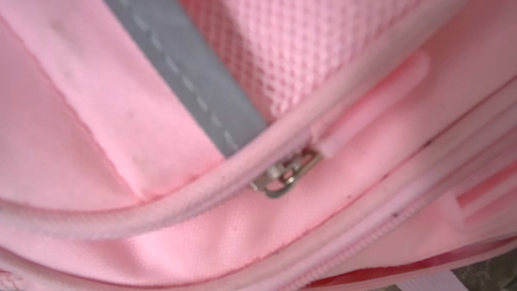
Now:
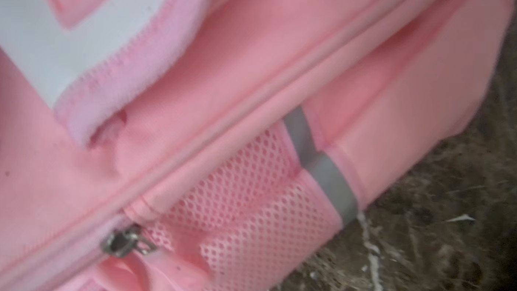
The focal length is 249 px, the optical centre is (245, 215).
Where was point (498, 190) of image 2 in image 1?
out of view
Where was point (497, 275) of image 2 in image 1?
out of view
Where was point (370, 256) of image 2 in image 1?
out of view
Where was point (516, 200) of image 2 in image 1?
out of view
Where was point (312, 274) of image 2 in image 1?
out of view
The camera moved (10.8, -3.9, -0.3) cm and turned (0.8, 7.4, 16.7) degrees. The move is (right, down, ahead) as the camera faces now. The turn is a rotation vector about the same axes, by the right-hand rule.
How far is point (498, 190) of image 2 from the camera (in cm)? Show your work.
Match in image 1: out of view, so can't triangulate
Estimated depth: about 15.4 cm
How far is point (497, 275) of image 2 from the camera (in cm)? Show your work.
Match in image 1: out of view, so can't triangulate
Estimated depth: about 16.7 cm
